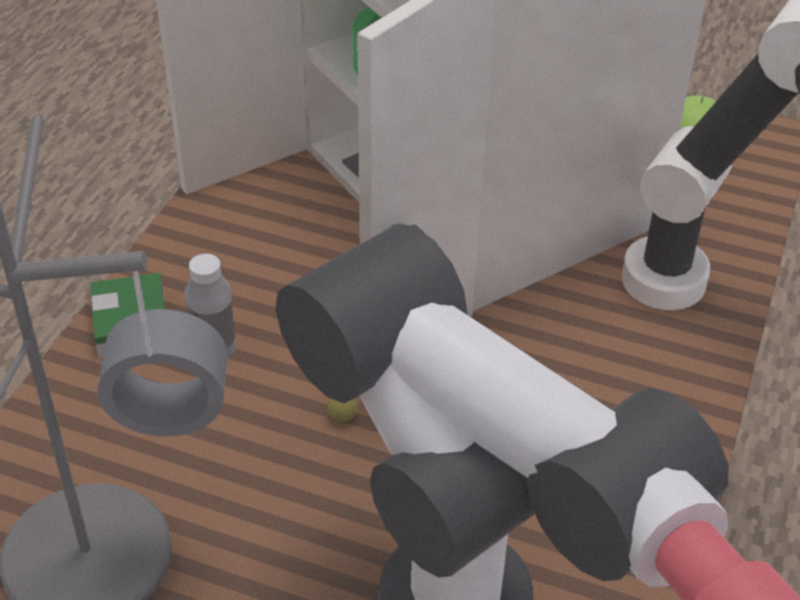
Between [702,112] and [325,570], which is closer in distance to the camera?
[325,570]

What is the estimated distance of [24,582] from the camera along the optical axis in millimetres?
1129

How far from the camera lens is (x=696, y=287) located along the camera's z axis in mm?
1388

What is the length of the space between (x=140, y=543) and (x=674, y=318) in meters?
0.61

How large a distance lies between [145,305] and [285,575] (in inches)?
13.98

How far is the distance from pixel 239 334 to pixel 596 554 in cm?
55.7

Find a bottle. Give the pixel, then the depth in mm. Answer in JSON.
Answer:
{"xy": [211, 298], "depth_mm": 1282}

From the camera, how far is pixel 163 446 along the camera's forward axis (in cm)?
125.9

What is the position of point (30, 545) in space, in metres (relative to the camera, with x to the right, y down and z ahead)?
(-0.331, 0.220, 1.157)

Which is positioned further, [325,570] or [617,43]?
[617,43]

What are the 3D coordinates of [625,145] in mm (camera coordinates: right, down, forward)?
(240, -164, 1374)

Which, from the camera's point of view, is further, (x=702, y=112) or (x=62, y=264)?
(x=702, y=112)

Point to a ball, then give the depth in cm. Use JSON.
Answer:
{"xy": [342, 410], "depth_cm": 126.4}

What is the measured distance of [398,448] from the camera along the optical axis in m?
0.98

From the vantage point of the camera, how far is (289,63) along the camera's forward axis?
150.0 cm

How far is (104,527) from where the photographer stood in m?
1.17

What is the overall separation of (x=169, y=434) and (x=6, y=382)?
180 mm

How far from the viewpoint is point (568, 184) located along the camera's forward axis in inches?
53.51

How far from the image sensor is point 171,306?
140.0 centimetres
